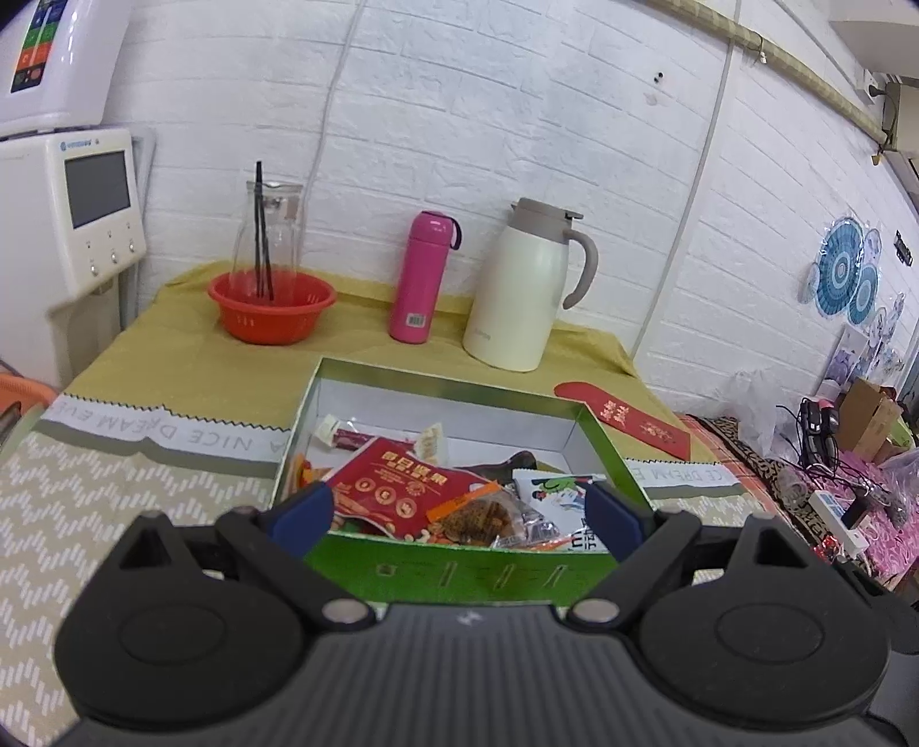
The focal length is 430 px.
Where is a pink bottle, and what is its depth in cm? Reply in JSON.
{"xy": [423, 276], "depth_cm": 60.9}
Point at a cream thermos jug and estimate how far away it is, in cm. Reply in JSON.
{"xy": [526, 288], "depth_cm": 61.0}
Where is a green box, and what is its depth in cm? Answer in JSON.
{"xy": [460, 566], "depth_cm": 23.9}
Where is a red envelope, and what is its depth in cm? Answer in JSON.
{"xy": [624, 417], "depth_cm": 60.9}
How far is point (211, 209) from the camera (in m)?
0.54
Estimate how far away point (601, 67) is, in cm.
55.8
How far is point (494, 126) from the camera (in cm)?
58.7
